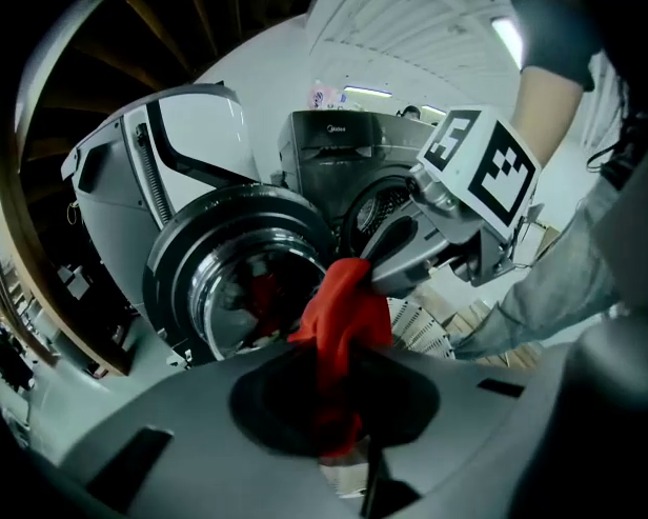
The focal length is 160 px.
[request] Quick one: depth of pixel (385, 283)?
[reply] Depth: 14 cm.
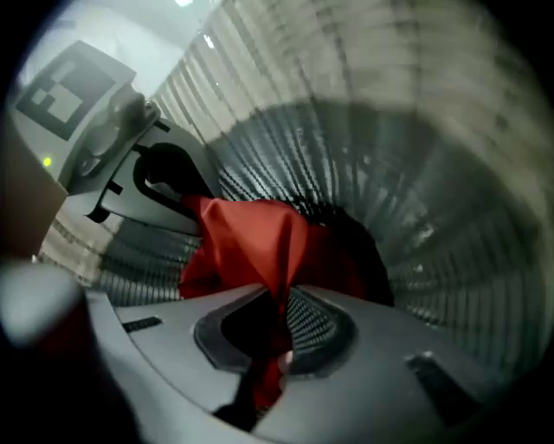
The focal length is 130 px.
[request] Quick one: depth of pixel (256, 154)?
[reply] Depth: 19 cm.
